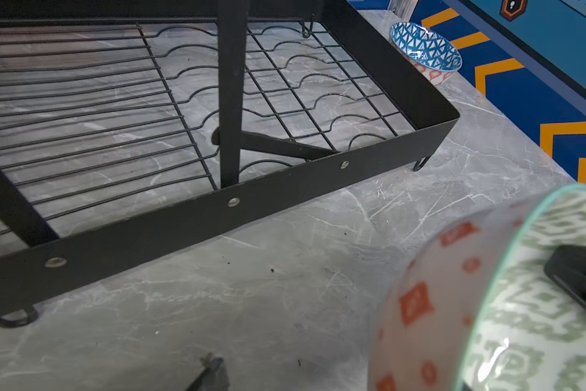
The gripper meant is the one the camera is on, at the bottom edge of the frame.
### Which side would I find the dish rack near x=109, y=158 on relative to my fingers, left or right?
left

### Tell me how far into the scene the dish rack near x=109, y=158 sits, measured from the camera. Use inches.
about 9.5 in

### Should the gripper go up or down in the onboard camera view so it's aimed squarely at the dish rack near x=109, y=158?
up

